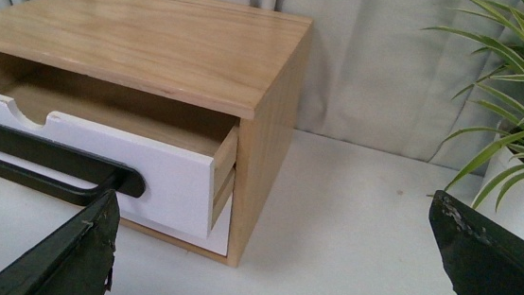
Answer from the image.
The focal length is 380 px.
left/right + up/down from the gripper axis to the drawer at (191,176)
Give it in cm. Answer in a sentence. To center the drawer at (191,176) on the tool axis, the gripper moves 4.1 cm left and 10.4 cm down.
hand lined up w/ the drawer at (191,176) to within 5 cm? No.
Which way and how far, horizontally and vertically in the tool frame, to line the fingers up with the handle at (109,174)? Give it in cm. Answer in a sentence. Move the gripper 10.8 cm left and 11.7 cm down.
